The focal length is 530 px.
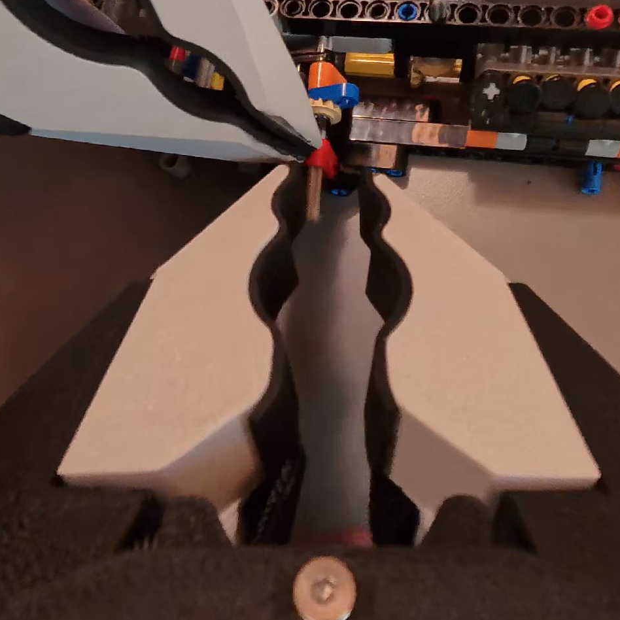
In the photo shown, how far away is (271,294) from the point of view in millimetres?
102

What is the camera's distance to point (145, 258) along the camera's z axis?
174 mm

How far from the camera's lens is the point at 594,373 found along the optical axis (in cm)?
7.8

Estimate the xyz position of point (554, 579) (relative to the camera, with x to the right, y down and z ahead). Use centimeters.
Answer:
(2.4, 2.5, 5.4)

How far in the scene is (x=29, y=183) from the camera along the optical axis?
0.188 meters

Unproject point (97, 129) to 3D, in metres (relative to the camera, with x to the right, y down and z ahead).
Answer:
(-0.044, -0.039, 0.107)

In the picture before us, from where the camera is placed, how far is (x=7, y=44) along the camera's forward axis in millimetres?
92

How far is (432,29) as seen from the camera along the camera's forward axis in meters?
0.130

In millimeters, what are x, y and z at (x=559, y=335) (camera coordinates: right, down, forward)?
(40, 3, 83)

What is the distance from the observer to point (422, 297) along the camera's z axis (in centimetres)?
9.0

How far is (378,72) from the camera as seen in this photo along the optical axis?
0.145 meters

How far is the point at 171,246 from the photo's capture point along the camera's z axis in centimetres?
17.2
